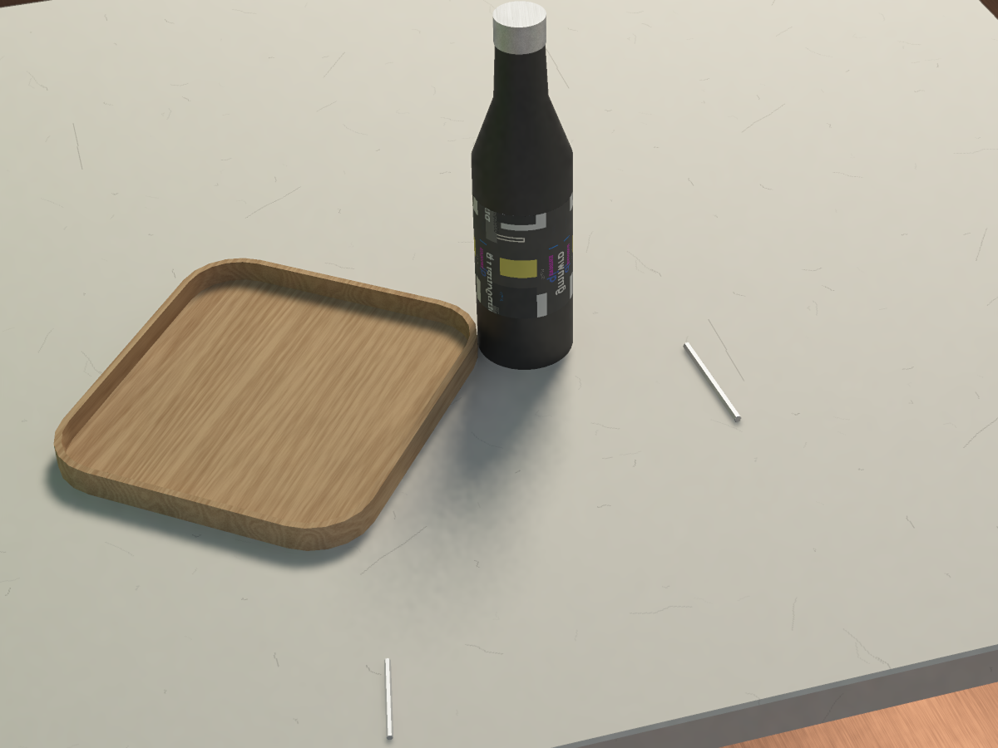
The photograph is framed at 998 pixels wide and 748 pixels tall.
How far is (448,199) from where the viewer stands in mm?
1405

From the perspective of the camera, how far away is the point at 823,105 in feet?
4.888

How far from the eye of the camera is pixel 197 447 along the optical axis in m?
1.202

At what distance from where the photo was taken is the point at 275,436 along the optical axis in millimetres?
1208

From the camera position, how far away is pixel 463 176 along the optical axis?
1427 mm

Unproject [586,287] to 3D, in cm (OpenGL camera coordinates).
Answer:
(5.7, 5.7, -132.3)

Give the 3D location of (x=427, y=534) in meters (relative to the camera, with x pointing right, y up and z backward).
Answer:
(-0.040, -0.091, -1.144)

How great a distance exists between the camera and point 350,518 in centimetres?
113.1

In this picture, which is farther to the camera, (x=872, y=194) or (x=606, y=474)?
(x=872, y=194)

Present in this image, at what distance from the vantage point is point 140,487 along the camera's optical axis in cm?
115.5

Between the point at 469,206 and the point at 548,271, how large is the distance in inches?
7.79

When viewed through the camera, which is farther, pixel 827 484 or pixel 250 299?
pixel 250 299

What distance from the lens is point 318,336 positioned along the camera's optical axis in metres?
1.284

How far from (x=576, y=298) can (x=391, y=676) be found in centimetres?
34.5

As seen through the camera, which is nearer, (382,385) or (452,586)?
(452,586)

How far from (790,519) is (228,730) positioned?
338 millimetres

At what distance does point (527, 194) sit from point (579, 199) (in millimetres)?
230
